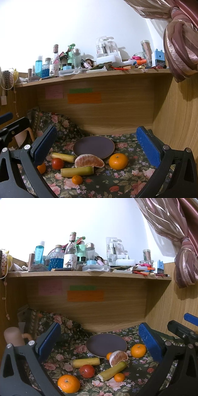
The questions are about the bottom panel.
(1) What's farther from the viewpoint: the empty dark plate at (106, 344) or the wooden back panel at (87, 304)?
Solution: wooden back panel
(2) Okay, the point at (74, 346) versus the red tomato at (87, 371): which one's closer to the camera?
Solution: red tomato at (87, 371)
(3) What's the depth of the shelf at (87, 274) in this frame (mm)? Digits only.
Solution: 293
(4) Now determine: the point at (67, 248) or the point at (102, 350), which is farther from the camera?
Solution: point at (102, 350)
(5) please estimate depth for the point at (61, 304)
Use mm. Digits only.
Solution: 499
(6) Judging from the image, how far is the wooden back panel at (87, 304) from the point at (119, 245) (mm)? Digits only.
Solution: 390
